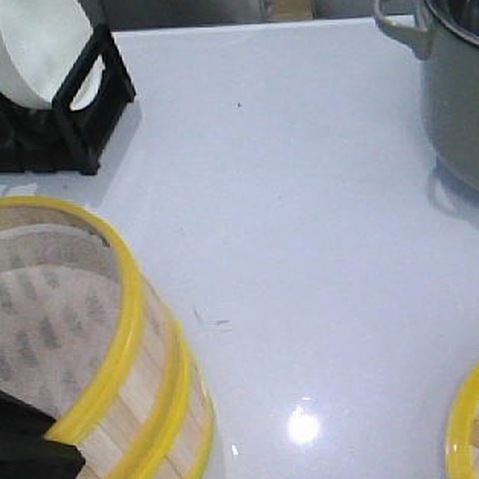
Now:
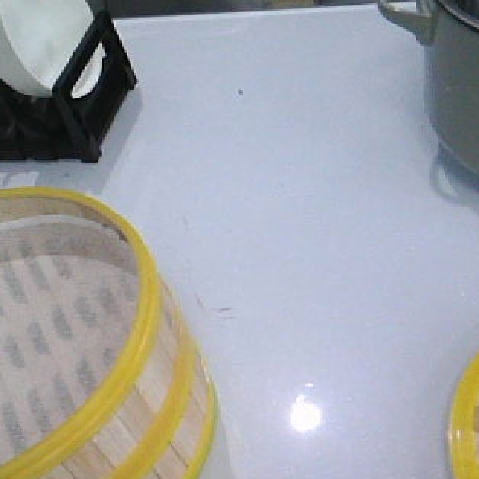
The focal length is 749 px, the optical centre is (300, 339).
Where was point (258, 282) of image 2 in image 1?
[255, 295]
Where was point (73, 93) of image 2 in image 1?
[73, 106]
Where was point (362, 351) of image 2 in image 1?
[358, 364]
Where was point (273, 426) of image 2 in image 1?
[269, 439]
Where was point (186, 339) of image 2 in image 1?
[182, 352]
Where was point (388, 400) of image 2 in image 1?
[384, 413]
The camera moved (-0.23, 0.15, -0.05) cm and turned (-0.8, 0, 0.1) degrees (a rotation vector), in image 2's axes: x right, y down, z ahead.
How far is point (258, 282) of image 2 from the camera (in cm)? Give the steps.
Same point in image 1: (255, 295)
Lens distortion: small
Corrected for the turn = (255, 295) rotated by (0.8, 0, -0.1) degrees = (255, 285)
Parallax in x = 255 - 258 = -3 px, too small to triangulate
Estimated depth ≈ 57.0 cm
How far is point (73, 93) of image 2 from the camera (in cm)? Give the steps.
Same point in image 1: (73, 106)
Lens distortion: small
Corrected for the turn = (73, 106) rotated by (0.8, 0, -0.1) degrees = (72, 95)
Parallax in y = 95 - 93 = 2 px, too small to triangulate
Estimated depth ≈ 66.5 cm
